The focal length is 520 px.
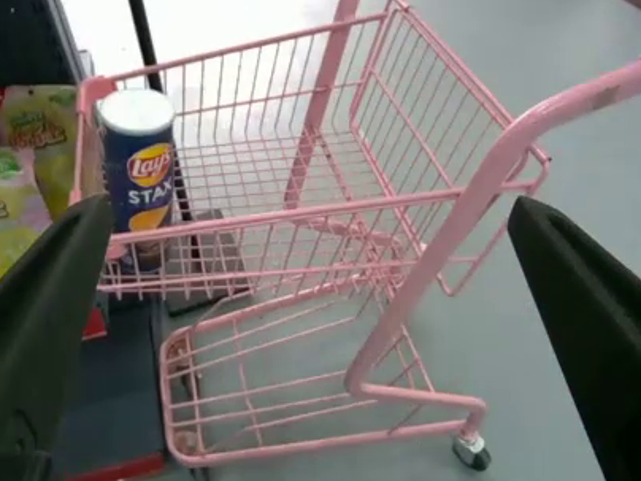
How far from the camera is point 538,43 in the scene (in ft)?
7.51

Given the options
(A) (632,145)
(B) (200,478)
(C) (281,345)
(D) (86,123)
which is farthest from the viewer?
(A) (632,145)

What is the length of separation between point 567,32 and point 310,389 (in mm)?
2018

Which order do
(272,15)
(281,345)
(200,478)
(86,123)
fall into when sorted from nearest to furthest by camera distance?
1. (86,123)
2. (200,478)
3. (281,345)
4. (272,15)

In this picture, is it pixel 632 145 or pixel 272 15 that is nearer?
pixel 632 145

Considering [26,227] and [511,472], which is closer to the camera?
[26,227]

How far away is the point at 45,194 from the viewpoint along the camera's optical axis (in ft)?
2.37

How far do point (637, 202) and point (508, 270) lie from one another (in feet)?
1.70

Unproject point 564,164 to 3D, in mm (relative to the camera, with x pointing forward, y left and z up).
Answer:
(1758, -772, 246)

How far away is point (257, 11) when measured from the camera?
2.34m

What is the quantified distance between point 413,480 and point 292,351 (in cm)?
36.9

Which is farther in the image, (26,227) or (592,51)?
(592,51)

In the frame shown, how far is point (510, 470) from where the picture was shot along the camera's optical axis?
1.15 m

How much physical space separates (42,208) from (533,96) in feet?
6.20

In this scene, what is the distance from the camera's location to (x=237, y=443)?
1.08 m

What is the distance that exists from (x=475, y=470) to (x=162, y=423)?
65.8cm

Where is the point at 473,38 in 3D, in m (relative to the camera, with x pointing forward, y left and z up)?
(2.296, -0.646, 0.865)

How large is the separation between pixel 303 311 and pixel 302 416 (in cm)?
25.0

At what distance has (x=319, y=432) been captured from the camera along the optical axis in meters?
1.13

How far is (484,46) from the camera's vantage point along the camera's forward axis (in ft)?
7.39

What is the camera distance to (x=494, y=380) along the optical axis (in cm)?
127.6

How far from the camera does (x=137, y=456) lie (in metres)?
0.94

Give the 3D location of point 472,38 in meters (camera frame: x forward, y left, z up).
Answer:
(2.296, -0.639, 0.866)
